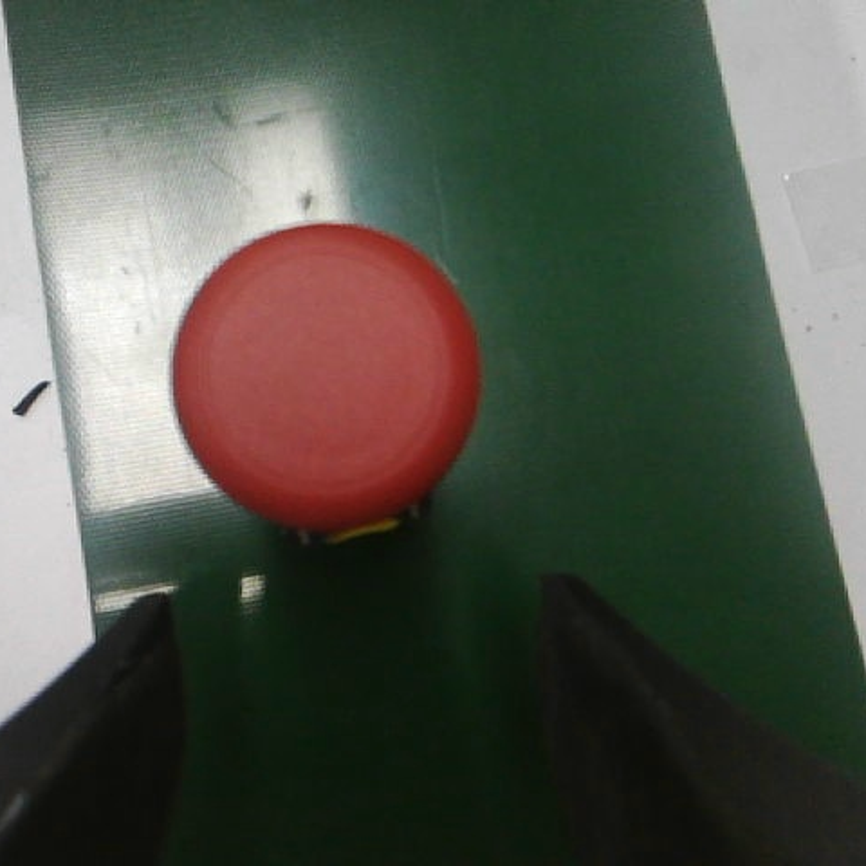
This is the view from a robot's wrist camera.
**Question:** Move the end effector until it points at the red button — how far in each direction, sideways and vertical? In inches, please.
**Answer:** Left: 0.2 inches and up: 1.6 inches.

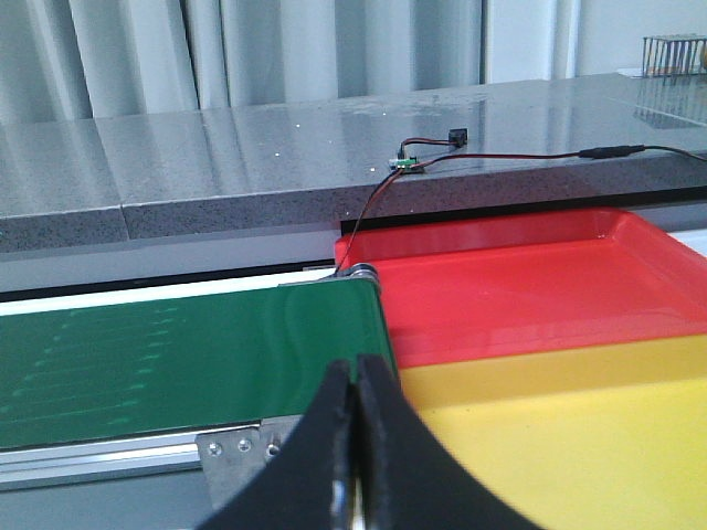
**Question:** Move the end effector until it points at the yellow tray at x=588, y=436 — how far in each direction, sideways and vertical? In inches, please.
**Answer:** Right: 5.8 inches and down: 6.3 inches.

